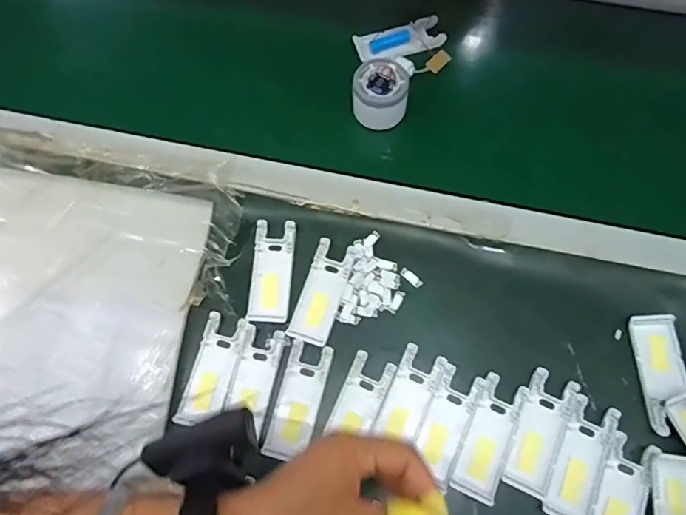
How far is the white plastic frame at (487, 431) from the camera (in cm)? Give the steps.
Endpoints: (499, 377), (463, 493)
Real size ≈ 10.9 cm
Size in pixels = √((499 - 463)² + (493 - 377)²) = 121 px
Focal length ≈ 490 px
Distance from the camera = focal length × real size / size in pixels = 490 × 10.9 / 121 = 44.1 cm
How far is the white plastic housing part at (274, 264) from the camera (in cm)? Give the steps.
Endpoints: (286, 220), (275, 322)
Real size ≈ 10.3 cm
Size in pixels = √((286 - 275)² + (322 - 220)²) = 103 px
Distance from the camera = focal length × real size / size in pixels = 490 × 10.3 / 103 = 49.0 cm
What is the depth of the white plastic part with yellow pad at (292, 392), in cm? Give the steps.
Endpoints: (304, 342), (270, 457)
Real size ≈ 11.0 cm
Size in pixels = √((304 - 270)² + (457 - 342)²) = 120 px
Distance from the camera = focal length × real size / size in pixels = 490 × 11.0 / 120 = 44.9 cm
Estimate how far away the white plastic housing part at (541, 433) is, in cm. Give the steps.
Endpoints: (547, 370), (509, 485)
Real size ≈ 10.8 cm
Size in pixels = √((547 - 509)² + (485 - 370)²) = 121 px
Distance from the camera = focal length × real size / size in pixels = 490 × 10.8 / 121 = 43.7 cm
